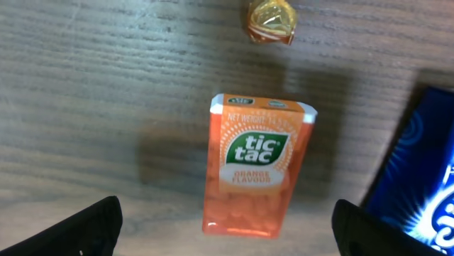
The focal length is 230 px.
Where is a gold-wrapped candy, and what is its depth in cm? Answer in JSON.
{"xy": [269, 20], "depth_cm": 7.8}
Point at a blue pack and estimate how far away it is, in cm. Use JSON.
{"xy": [418, 177], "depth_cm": 8.7}
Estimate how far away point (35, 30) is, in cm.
8.1
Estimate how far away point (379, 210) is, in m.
0.101
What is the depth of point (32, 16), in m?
0.079
